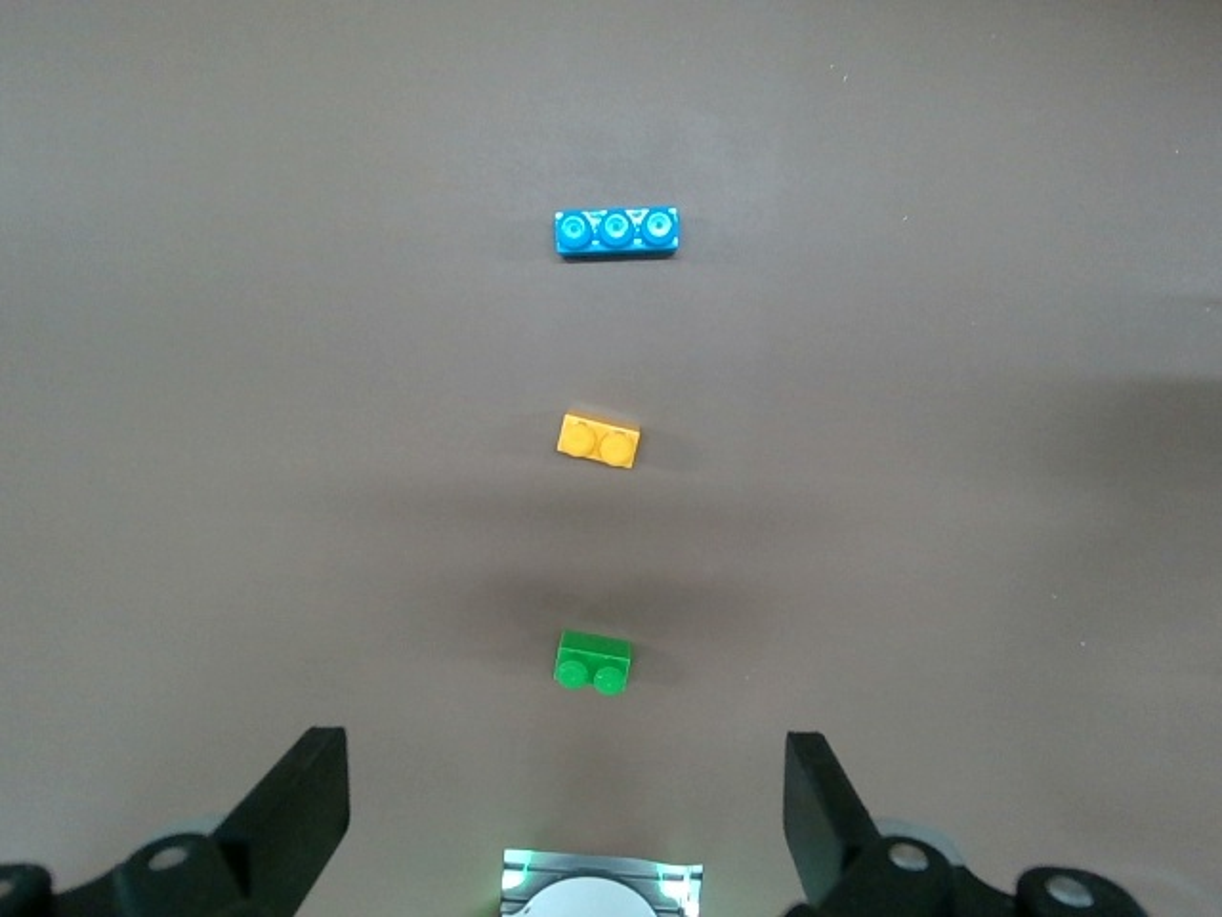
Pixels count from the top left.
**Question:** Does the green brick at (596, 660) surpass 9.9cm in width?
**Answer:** no

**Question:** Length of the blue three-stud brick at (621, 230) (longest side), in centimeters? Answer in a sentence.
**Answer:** A ruler laid along the blue three-stud brick at (621, 230) would read about 9.2cm.

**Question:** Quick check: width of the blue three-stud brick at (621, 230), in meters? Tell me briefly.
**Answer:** The blue three-stud brick at (621, 230) is approximately 0.035m in width.

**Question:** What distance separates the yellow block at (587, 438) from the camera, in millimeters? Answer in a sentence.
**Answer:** Along the camera's viewing axis, the yellow block at (587, 438) is 597mm out.

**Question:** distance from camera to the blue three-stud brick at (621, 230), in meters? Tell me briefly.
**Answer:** The blue three-stud brick at (621, 230) sits 0.558m from the camera.

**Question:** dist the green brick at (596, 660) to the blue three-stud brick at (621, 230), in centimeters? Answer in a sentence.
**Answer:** The direct distance between the green brick at (596, 660) and the blue three-stud brick at (621, 230) works out to 35.3cm.

